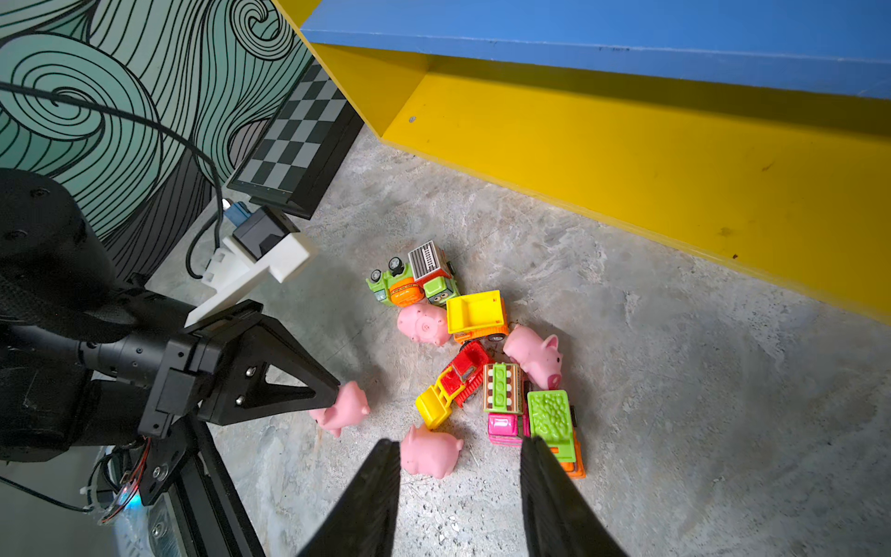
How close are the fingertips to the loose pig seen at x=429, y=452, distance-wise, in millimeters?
136 millimeters

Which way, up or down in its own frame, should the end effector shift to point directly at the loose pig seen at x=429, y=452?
down

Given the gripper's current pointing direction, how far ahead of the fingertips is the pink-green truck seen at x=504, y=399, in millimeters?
86 millimeters

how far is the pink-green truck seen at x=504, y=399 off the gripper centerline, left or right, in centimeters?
right: 3.2 centimeters

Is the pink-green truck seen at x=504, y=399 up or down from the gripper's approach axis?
down

